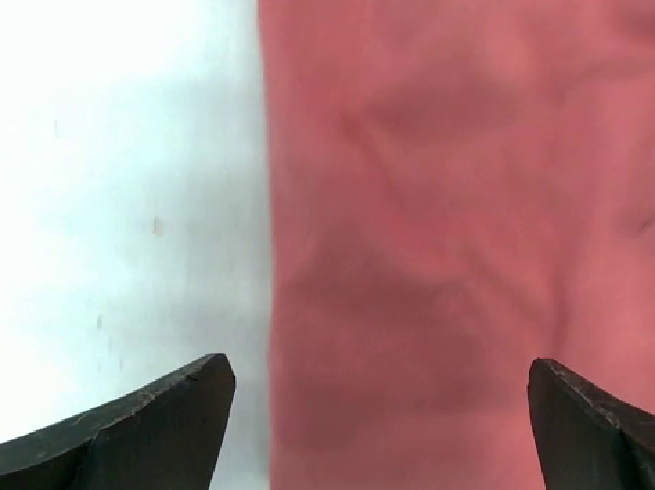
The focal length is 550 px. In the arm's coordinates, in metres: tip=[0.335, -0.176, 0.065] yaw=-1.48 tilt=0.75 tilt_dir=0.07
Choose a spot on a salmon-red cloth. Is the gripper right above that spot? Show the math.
Salmon-red cloth: pixel (580, 168)
Going straight down, the gripper lands at: (380, 336)
Gap right in the picture ≈ 0.069 m
Gap up in the picture ≈ 0.060 m
Picture right, in the arm's axes = (cos(yaw), sin(yaw)) = (cos(-1.48), sin(-1.48)) = (0.091, -0.996)
Picture up, in the arm's axes = (-sin(yaw), cos(yaw)) = (0.996, 0.091)
Move = gap right · picture right + gap up · picture up = 0.069 · (0.091, -0.996) + 0.060 · (0.996, 0.091) = (0.066, -0.063) m
Goal = tip + move = (0.335, -0.176) + (0.066, -0.063) = (0.401, -0.239) m
Distance to move = √(0.066² + (-0.063)²) = 0.091 m
Lined up (within 0.02 m)? 0.091 ≥ 0.02, so no
